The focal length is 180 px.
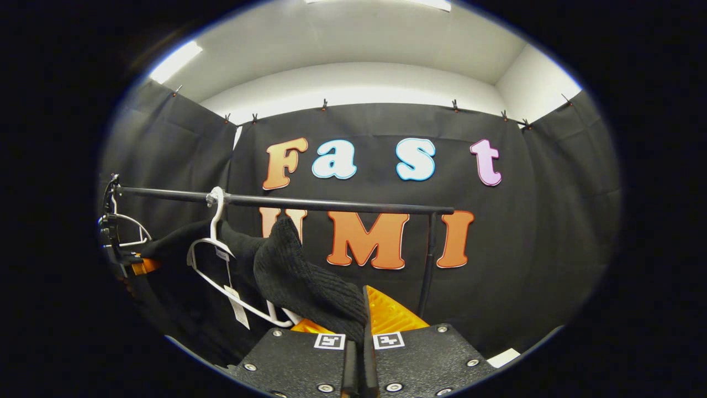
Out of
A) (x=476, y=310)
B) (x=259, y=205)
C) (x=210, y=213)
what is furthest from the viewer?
(x=210, y=213)

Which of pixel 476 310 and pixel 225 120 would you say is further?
pixel 225 120

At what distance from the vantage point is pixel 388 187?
85.0 centimetres

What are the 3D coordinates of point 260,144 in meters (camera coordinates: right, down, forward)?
(-0.680, -0.478, 1.093)

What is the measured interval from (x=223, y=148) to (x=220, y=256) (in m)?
1.27

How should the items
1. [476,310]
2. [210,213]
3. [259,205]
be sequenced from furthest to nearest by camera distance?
[210,213] → [476,310] → [259,205]

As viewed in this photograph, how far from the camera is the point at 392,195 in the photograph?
2.732 feet

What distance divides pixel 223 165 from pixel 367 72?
1420mm

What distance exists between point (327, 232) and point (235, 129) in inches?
50.85

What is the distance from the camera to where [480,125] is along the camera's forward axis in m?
0.81

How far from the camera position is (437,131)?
0.86 meters

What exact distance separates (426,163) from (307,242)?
768 mm

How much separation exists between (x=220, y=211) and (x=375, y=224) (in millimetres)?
687

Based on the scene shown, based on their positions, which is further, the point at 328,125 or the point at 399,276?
the point at 328,125

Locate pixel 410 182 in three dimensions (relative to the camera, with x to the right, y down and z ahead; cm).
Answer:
(27.2, -11.3, 83.4)

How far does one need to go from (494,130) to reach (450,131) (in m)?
0.35

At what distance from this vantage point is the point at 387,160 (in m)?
0.88

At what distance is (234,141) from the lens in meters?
1.15

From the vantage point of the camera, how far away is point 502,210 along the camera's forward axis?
0.71 meters

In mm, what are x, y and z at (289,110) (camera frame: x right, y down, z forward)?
(-505, -802, 1127)

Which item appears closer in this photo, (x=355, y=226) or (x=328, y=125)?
(x=355, y=226)

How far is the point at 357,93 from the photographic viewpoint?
1.05m

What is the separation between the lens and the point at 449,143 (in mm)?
826
